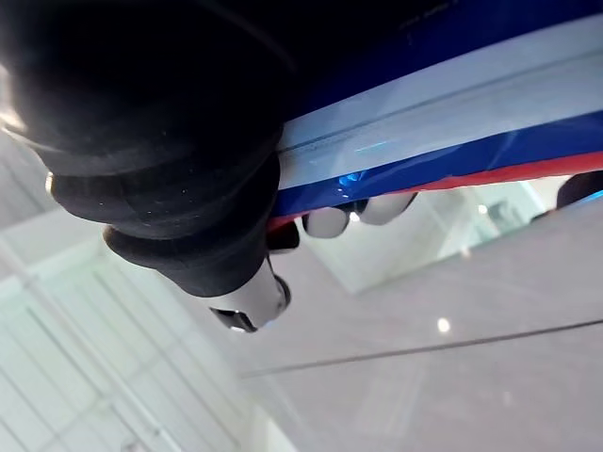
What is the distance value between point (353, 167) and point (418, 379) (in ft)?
2.53

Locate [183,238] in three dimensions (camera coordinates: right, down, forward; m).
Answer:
(-0.029, 0.000, 0.075)

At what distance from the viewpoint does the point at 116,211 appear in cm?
6.4

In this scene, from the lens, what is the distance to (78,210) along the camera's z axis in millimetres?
65

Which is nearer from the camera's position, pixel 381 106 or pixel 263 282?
pixel 381 106

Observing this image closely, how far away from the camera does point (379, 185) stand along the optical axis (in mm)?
82

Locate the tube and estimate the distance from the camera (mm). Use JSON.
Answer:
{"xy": [443, 122], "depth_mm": 69}

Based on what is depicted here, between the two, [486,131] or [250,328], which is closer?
[486,131]

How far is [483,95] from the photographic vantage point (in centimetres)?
6.1

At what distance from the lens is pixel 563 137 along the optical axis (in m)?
0.06

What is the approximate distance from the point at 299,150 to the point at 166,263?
0.162ft

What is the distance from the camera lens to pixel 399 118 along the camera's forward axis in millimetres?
71

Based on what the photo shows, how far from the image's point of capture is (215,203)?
6.6 centimetres

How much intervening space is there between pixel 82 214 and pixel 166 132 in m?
0.04

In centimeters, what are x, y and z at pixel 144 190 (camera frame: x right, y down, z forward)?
(-3.1, -1.0, 5.9)

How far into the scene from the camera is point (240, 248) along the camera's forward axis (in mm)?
81

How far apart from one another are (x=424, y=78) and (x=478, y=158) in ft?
0.08

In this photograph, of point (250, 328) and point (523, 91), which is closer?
point (523, 91)
